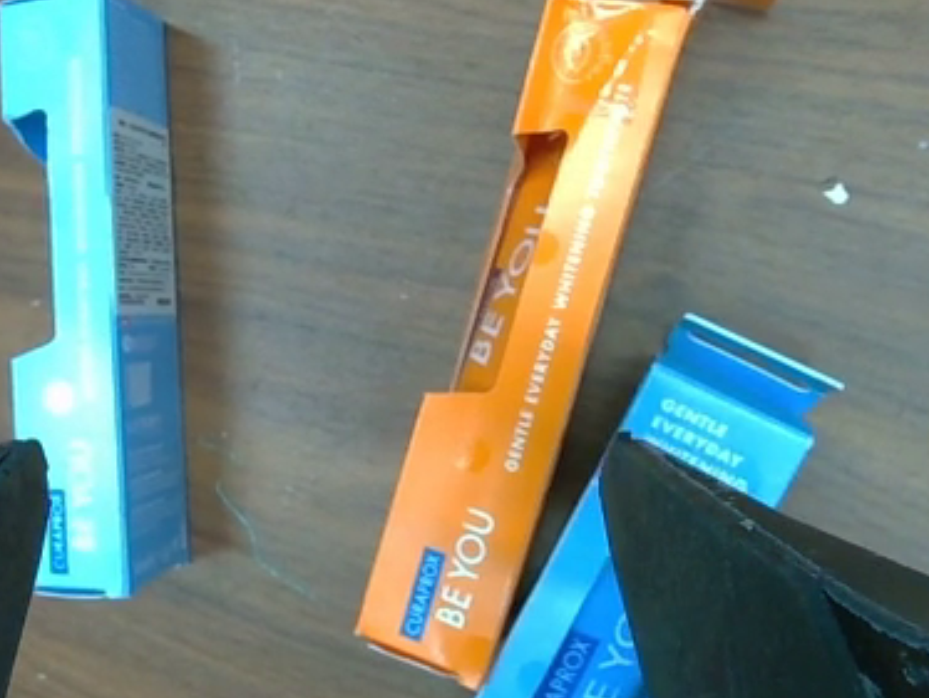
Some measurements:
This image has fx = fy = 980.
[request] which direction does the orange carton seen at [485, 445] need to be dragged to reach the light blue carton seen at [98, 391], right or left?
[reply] left
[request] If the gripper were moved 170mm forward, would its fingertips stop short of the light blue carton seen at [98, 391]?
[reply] Nope
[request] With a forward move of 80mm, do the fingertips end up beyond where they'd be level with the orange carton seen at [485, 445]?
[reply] Yep
